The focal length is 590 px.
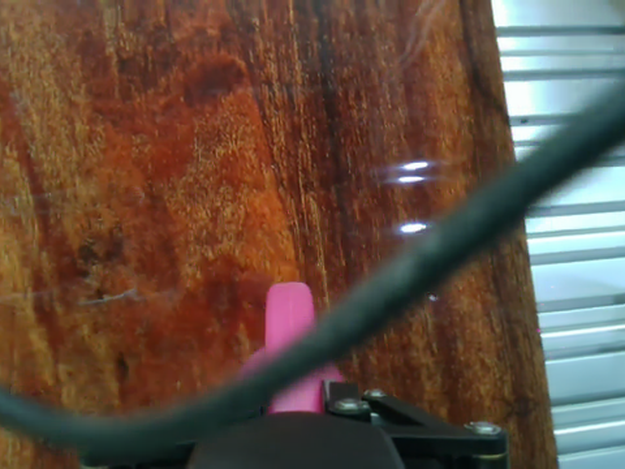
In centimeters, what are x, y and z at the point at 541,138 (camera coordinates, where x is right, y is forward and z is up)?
(19.6, 50.9, 8.2)

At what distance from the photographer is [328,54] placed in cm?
48.2

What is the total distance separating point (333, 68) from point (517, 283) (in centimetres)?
23.4

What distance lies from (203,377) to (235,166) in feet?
0.537

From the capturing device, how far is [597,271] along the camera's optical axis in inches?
20.00

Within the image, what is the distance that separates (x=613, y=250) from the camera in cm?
51.3

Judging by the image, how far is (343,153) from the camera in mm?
477

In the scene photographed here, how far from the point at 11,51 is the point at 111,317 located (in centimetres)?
21.3

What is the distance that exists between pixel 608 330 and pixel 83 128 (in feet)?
1.503

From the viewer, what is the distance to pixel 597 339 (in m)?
0.503

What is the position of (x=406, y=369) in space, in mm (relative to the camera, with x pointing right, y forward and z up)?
(75, 472, -107)

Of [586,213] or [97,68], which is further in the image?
[586,213]

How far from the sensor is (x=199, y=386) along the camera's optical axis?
1.454 feet

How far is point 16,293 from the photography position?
427mm

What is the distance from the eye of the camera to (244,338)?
0.452 meters

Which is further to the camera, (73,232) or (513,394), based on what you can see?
(513,394)

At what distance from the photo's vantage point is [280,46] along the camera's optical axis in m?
0.475

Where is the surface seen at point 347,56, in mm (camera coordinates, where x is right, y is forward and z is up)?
(28, 484, 147)

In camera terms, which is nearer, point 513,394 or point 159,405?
point 159,405

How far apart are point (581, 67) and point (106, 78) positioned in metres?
0.402

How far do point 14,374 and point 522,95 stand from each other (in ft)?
1.510
